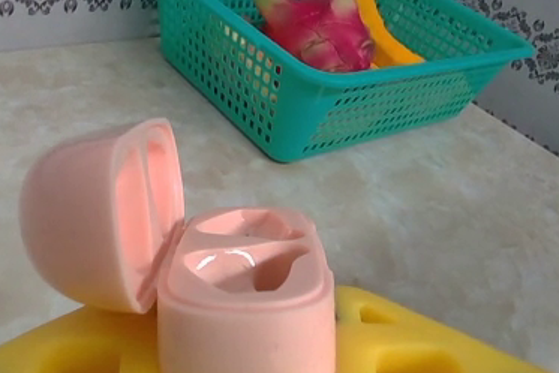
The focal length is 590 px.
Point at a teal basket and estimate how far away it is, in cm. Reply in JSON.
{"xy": [227, 62], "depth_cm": 49.0}
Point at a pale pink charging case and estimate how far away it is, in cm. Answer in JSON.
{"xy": [245, 346], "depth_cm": 5.9}
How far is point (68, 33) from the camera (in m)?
0.557
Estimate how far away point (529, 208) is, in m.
0.539
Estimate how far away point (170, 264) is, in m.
0.072
